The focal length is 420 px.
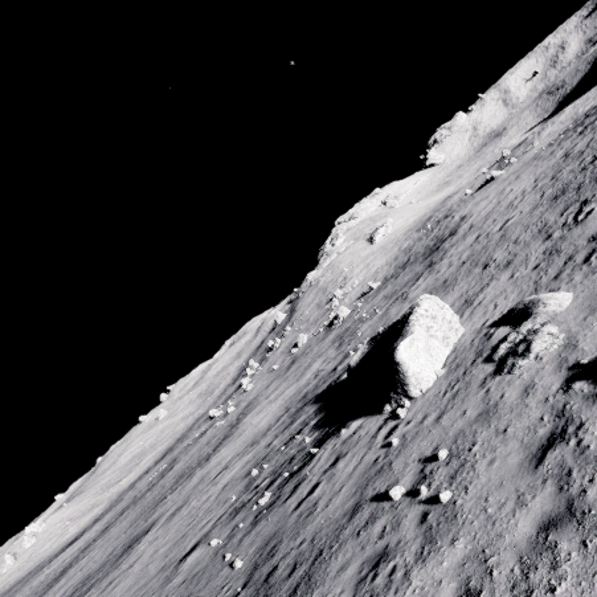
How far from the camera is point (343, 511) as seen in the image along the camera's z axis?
11.1m

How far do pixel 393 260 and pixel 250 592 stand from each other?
5865 cm

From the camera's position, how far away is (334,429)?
1831cm

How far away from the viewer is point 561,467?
691 cm

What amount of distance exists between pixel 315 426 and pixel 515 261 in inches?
512

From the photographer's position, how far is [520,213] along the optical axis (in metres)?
28.6

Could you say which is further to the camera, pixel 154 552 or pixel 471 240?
pixel 471 240

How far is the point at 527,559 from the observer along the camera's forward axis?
588 centimetres

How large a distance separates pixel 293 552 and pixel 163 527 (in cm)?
1822

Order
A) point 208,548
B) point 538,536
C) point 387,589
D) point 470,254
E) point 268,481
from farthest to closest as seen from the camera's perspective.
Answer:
1. point 470,254
2. point 268,481
3. point 208,548
4. point 387,589
5. point 538,536

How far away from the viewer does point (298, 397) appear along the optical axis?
32.1 m

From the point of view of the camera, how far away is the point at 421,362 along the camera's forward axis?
14.5 meters

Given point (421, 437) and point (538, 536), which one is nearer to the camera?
point (538, 536)

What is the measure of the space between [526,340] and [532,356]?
981mm

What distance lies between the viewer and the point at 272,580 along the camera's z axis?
10696mm

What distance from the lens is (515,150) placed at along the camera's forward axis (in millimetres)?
71400

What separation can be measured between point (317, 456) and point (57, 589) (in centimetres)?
3085

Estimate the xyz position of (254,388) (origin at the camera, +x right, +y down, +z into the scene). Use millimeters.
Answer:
(-6085, 12958, 59615)

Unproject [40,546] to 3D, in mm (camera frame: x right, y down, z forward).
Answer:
(-47706, 46140, 77828)

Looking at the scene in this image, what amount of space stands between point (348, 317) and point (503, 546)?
1778 inches

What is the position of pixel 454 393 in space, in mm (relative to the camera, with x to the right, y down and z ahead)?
(4718, 2905, 12413)

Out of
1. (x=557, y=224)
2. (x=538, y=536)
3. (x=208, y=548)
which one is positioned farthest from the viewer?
(x=557, y=224)

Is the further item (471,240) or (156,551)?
(471,240)
